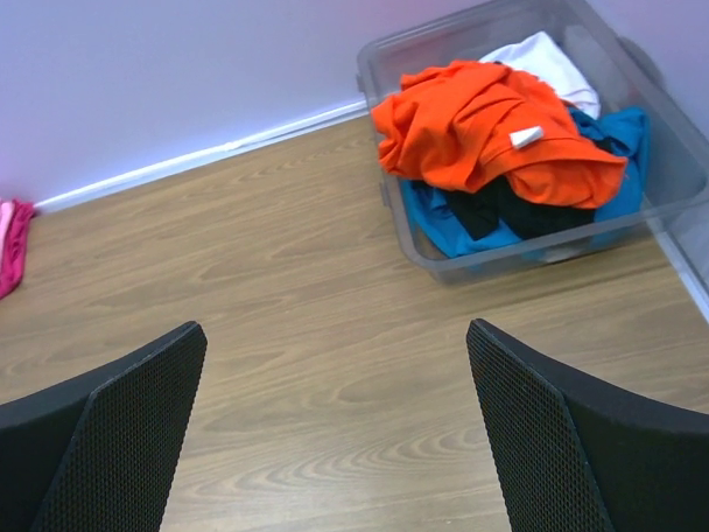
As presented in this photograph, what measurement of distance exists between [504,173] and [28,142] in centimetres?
75.5

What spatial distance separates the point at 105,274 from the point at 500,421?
2.321 ft

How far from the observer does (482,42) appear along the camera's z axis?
0.699 metres

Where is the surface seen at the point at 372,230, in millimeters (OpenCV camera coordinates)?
(24, -46, 606)

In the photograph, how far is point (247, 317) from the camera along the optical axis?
58.1 cm

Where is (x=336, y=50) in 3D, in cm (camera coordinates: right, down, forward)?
(-2.7, -32.0, 68.6)

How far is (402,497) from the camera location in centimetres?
42.5

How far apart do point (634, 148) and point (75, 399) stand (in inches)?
22.42

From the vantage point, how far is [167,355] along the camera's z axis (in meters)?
0.120

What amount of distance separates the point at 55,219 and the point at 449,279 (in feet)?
2.286

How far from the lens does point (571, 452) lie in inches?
3.16

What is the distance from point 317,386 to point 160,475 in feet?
1.313

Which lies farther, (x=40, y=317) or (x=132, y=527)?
(x=40, y=317)

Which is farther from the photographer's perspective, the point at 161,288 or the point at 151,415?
the point at 161,288

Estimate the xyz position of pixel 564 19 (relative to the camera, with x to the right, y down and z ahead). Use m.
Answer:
(0.292, -0.343, 0.641)

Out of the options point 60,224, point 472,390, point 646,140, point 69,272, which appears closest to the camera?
point 472,390

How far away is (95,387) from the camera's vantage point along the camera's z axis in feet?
0.298

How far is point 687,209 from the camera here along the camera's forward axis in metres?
0.417

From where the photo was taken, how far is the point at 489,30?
0.685 meters

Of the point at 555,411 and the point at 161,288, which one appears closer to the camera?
the point at 555,411

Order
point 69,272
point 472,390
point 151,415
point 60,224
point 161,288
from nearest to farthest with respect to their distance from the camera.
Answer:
point 151,415 < point 472,390 < point 161,288 < point 69,272 < point 60,224

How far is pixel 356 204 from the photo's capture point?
638mm

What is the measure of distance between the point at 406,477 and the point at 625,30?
0.561m
